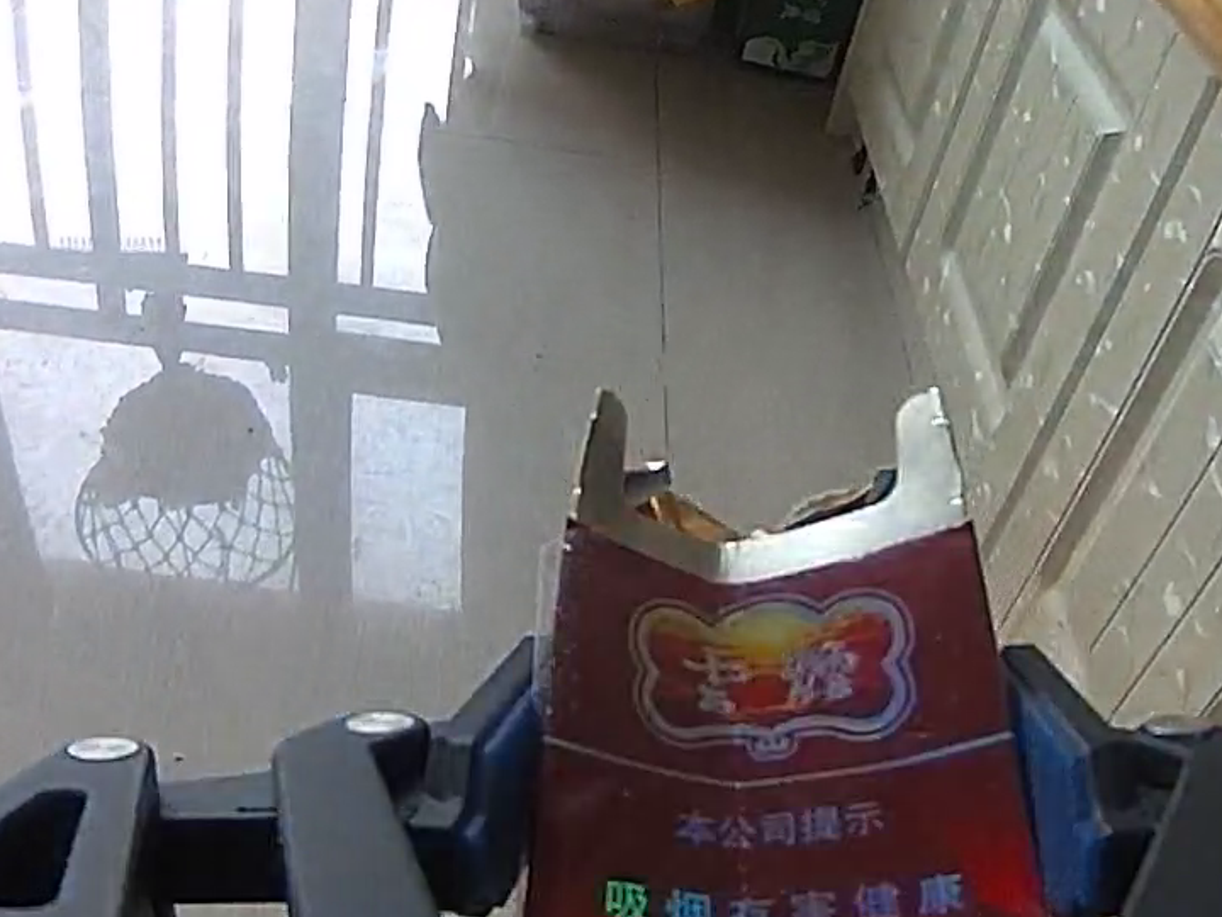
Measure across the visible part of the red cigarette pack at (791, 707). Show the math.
Actual size ≈ 4.7 cm
Edge pixels: (544, 712), (1007, 704)
Size in the image = sqrt((1007 - 544)^2 + (712 - 704)^2) = 463 px
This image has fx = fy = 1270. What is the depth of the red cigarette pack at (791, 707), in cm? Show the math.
Distance from the camera = focal length * actual size / size in the image = 1270 * 4.7 / 463 = 12.9 cm
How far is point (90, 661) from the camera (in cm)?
70.3
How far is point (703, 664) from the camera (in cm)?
13.3
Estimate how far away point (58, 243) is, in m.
0.986
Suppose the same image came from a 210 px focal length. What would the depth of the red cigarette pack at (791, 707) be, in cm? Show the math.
Distance from the camera = focal length * actual size / size in the image = 210 * 4.7 / 463 = 2.1 cm
